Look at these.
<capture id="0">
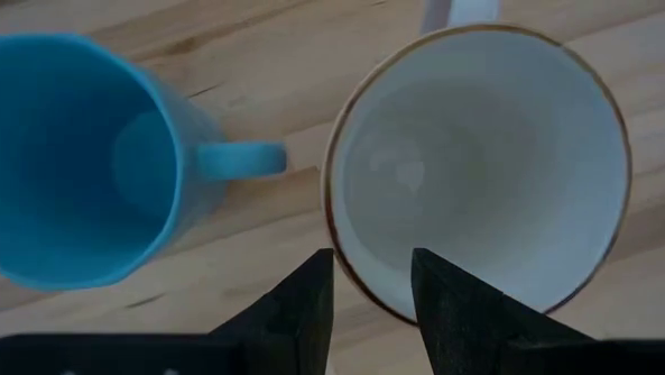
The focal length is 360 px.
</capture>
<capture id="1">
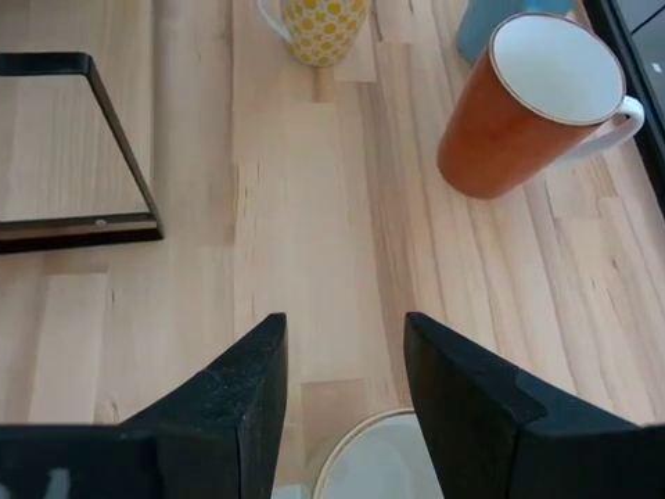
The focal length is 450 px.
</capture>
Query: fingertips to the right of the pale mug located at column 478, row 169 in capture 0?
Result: No
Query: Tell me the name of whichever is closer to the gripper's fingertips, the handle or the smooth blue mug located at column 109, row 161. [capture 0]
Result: The handle
